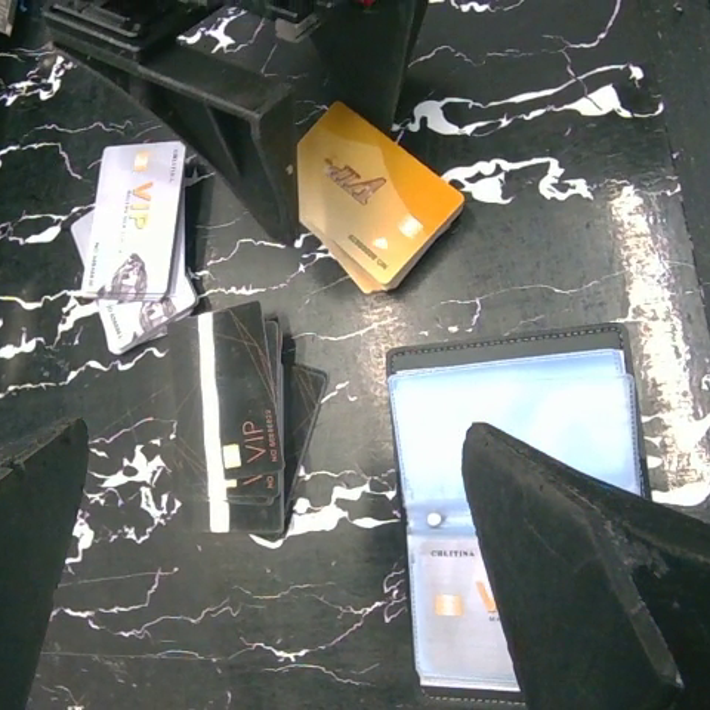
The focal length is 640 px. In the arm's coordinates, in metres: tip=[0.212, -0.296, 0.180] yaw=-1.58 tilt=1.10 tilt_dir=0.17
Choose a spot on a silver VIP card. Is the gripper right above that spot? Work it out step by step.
Silver VIP card: at (129, 274)
Spot straight below the gripper: (393, 460)
Error right in the picture ~ -0.136 m
Error up in the picture ~ 0.101 m
Picture right, in the arm's axes = (cos(yaw), sin(yaw)) = (cos(-1.58), sin(-1.58)) = (-0.009, -1.000)
Picture up, in the arm's axes = (-sin(yaw), cos(yaw)) = (1.000, -0.009)
Move = error right * picture right + error up * picture up = -0.136 * (-0.009, -1.000) + 0.101 * (1.000, -0.009) = (0.102, 0.135) m
Target = tip + move = (0.212, -0.296) + (0.102, 0.135) = (0.314, -0.161) m
Distance to move = sqrt(0.102**2 + 0.135**2) = 0.169 m
Lined up (within 0.02 m)? 0.169 >= 0.02, so no
